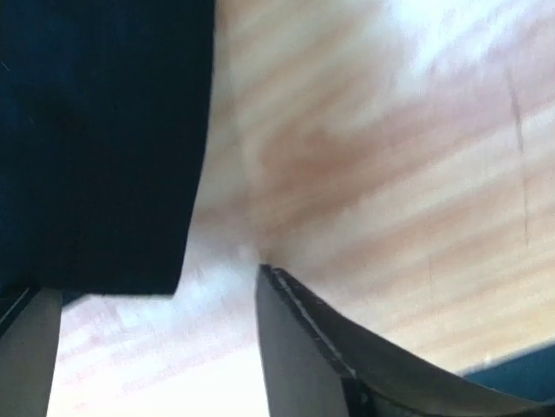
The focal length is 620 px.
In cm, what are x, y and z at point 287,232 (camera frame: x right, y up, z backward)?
(0.2, -0.6, -15.0)

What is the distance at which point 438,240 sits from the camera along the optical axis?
15.1cm

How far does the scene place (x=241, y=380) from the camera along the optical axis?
0.171 m

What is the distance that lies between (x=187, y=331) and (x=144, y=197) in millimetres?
41

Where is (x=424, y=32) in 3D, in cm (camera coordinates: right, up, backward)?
(2.8, 3.5, -13.0)

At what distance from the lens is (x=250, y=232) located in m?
0.150

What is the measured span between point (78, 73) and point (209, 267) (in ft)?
0.186

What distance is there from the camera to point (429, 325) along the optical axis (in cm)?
16.2

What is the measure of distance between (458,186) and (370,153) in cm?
2.1

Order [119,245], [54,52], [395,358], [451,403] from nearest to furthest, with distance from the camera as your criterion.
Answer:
[451,403]
[395,358]
[54,52]
[119,245]

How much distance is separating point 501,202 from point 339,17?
0.055 meters

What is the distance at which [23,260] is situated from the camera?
14.7 cm

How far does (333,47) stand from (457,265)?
0.059 m

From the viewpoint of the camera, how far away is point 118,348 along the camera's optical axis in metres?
0.166

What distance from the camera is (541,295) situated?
0.158 metres

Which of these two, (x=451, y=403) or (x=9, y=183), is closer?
(x=451, y=403)

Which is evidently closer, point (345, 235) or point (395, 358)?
point (395, 358)

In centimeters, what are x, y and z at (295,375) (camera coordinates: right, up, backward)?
(0.3, -2.8, -10.8)

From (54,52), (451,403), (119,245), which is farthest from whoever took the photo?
(119,245)

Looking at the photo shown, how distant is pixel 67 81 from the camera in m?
0.130

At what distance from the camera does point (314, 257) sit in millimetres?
153

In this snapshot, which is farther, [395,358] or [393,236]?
[393,236]

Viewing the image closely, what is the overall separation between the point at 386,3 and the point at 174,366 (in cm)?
10.5
